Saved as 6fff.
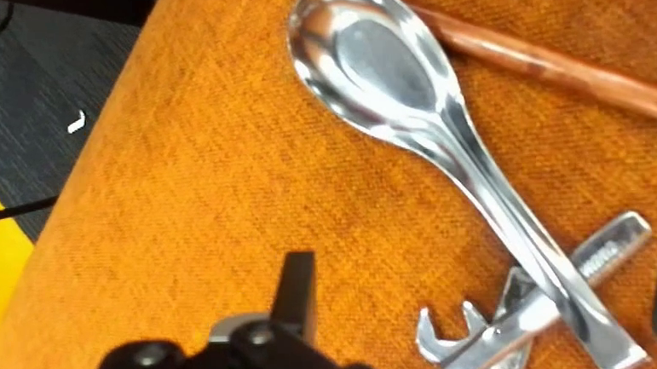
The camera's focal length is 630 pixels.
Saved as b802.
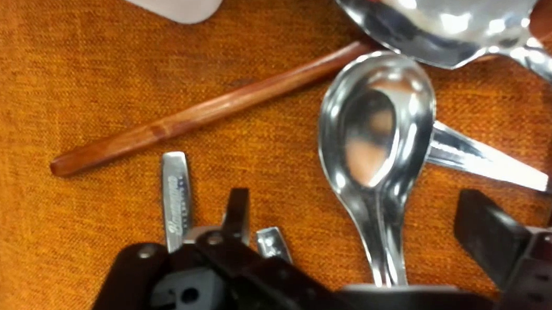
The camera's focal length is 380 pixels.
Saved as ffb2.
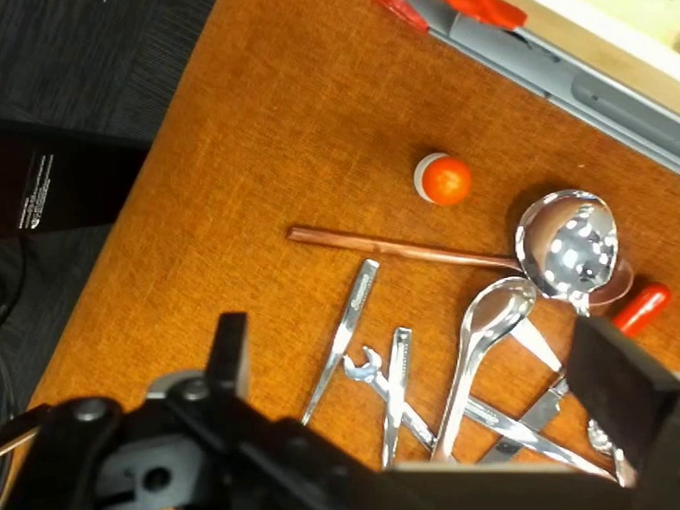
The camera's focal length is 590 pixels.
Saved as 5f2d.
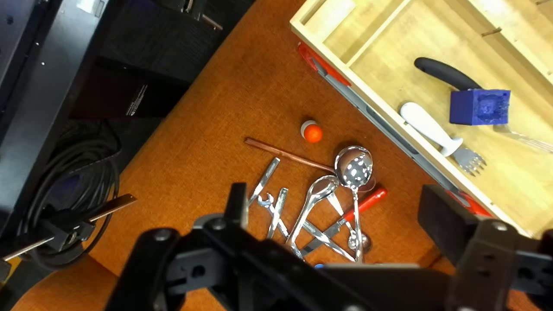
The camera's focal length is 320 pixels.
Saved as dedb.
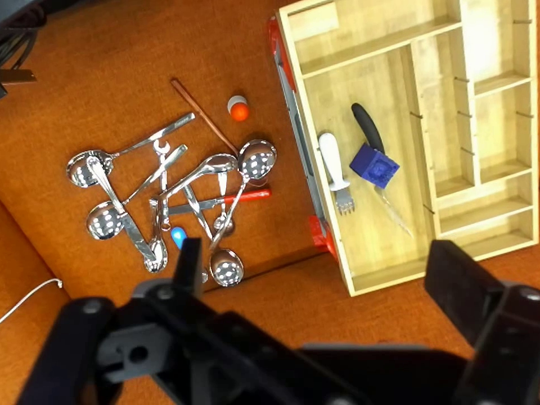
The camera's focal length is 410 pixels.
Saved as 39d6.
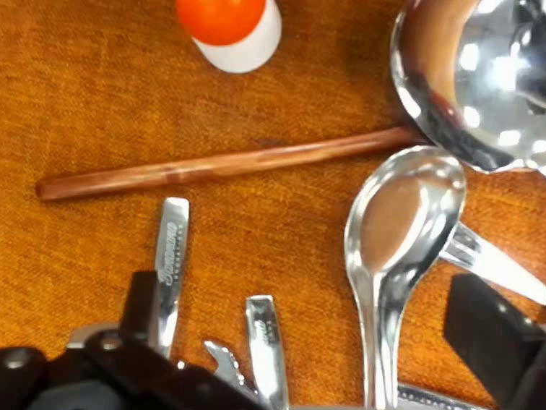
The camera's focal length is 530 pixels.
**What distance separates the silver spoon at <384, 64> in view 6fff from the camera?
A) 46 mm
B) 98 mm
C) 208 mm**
C

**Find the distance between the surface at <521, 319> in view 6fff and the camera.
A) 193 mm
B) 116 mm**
A

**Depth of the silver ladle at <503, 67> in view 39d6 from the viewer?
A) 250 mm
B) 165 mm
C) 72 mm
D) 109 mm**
B

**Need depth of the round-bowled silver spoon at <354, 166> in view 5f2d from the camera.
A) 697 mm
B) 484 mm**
B

